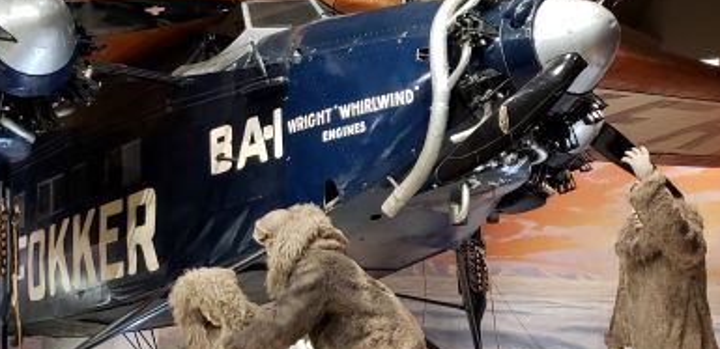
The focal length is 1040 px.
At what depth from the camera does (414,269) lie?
12.5 meters

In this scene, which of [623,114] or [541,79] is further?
[623,114]

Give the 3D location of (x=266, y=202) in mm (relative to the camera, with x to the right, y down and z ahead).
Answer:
(-511, 153, 5654)

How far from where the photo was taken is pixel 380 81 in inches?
203

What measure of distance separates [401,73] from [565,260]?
6.46 metres

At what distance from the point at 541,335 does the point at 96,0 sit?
683 centimetres

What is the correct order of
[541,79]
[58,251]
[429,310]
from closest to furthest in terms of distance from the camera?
1. [541,79]
2. [58,251]
3. [429,310]

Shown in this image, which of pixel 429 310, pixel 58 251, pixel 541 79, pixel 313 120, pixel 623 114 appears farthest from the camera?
pixel 429 310

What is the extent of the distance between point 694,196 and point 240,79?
608 cm

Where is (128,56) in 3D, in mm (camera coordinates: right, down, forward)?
(-1698, -862, 7585)

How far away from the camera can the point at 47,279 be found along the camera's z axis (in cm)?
715

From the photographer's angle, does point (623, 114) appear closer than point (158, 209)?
No

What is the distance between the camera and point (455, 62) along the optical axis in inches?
192

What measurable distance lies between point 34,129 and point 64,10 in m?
0.76

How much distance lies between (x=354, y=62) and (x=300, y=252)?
1931 mm

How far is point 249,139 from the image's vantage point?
19.0 feet

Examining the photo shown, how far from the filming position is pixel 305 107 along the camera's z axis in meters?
5.50

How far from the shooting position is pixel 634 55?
823 cm

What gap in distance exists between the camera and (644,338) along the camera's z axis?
3958 millimetres

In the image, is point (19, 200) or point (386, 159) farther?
point (19, 200)

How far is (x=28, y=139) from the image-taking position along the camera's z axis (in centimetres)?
579

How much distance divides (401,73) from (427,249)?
137 centimetres

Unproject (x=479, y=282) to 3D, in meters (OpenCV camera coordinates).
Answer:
(0.80, 0.73, 6.99)
